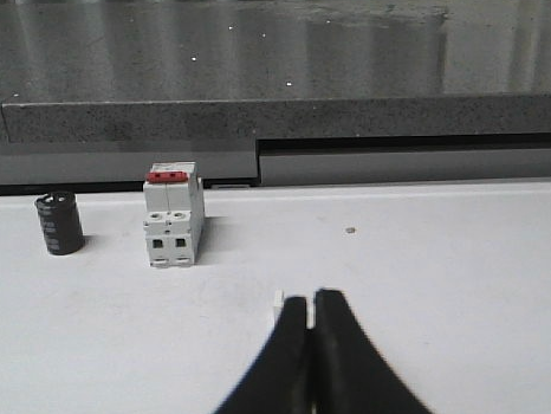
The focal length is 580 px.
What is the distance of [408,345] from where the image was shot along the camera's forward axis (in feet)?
1.25

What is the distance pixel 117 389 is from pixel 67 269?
0.15 meters

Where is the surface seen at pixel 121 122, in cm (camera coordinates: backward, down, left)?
(-54.9, -7.9, 14.3)

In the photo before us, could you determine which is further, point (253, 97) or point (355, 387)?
point (253, 97)

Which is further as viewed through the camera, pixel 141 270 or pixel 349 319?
pixel 141 270

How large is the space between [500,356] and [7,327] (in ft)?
1.08

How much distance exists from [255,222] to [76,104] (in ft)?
0.65

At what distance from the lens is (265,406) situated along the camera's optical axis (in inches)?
3.00

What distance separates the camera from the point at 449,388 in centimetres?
34.7

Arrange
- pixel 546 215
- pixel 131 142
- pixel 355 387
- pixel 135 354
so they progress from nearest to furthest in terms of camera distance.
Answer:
pixel 355 387 < pixel 135 354 < pixel 546 215 < pixel 131 142

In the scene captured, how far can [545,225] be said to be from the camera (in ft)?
1.65

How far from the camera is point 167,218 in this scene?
45.9 centimetres

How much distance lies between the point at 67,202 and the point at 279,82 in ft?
0.77

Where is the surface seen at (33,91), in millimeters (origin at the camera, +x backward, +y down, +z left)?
(-579, -112, 234)

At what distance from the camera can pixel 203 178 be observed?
59.4 cm

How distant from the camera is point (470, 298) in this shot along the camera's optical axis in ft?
1.38

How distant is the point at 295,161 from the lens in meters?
0.58

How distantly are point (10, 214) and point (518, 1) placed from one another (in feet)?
2.79

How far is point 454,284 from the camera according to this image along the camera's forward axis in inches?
17.18

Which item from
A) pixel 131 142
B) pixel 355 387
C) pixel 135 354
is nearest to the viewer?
pixel 355 387

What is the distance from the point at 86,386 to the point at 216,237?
179 mm

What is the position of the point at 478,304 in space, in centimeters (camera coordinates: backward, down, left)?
(-41.4, 7.0, -14.5)

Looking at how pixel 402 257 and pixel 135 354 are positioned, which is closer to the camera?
pixel 135 354
